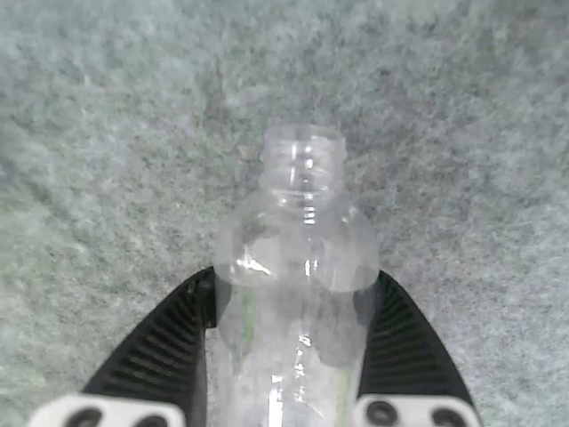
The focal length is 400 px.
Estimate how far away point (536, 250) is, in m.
0.123
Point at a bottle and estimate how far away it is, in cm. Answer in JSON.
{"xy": [297, 251], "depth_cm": 11.3}
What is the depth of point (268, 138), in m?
0.111
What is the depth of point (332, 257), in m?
0.114
